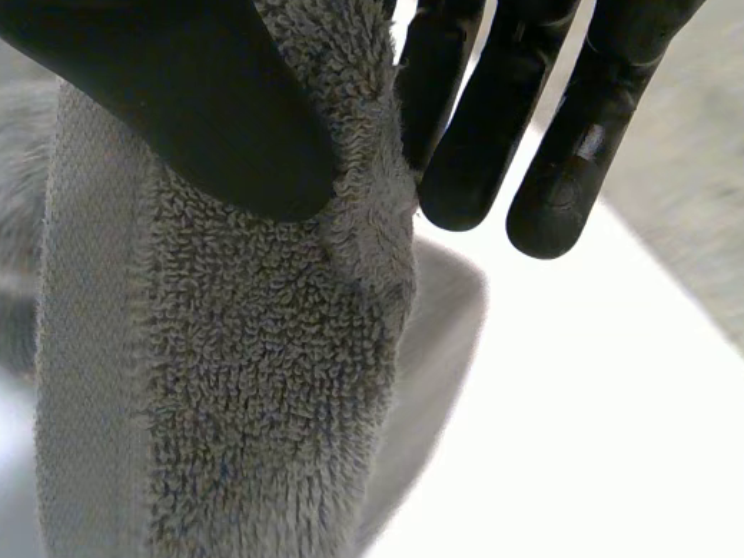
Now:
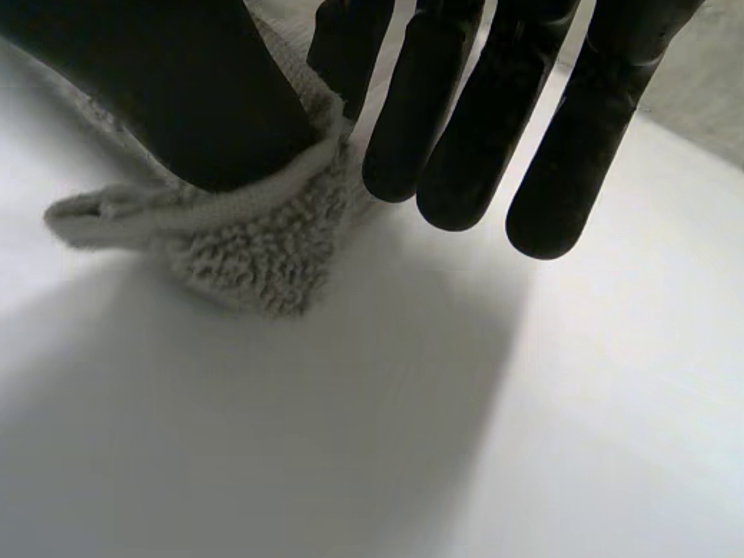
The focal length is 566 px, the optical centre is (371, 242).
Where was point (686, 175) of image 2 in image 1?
[696, 320]
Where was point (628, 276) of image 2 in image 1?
[582, 400]
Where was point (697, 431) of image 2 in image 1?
[572, 547]
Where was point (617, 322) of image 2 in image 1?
[549, 436]
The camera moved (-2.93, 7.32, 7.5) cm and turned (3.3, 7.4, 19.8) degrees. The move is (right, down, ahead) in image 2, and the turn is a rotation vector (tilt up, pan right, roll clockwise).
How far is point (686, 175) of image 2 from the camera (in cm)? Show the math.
In image 1: (696, 320)
Lens distortion: small
With the camera's turn undone = (696, 320) rotated by (-3.3, -7.4, -19.8) degrees = (619, 251)
Disparity in y = 251 − 175 = 76 px
Pixels from centre = 251 − 242 = 9 px
Depth = (focal length × move down − pixels from centre × move ahead) / disparity = (566 × 7.32 − 9 × 7.5) / 76 = (4143.12 − 67.5) / 76 = 4075.62 / 76 = 53.6 cm
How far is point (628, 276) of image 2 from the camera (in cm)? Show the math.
In image 1: (582, 400)
Lens distortion: small
With the camera's turn undone = (582, 400) rotated by (-3.3, -7.4, -19.8) degrees = (550, 361)
Disparity in y = 361 − 276 = 85 px
Pixels from centre = 361 − 242 = 119 px
Depth = (focal length × move down − pixels from centre × move ahead) / disparity = (566 × 7.32 − 119 × 7.5) / 85 = (4143.12 − 892.5) / 85 = 3250.62 / 85 = 38.2 cm
